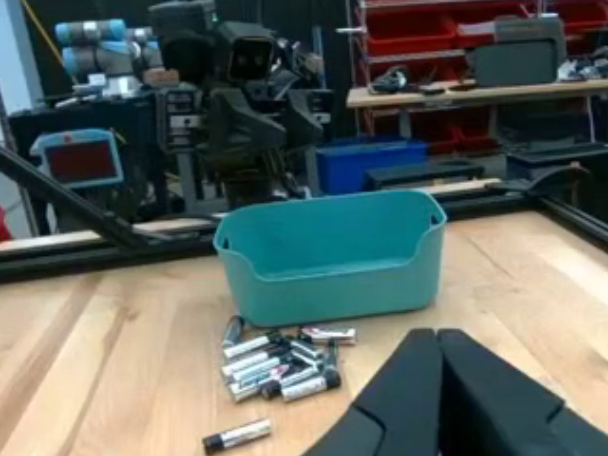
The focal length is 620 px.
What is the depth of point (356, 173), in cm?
289.1
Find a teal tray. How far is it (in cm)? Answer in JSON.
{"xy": [348, 247], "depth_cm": 67.7}
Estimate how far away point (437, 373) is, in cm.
8.5
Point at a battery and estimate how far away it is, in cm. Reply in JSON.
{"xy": [255, 430], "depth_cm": 39.1}
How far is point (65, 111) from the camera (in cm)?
244.0
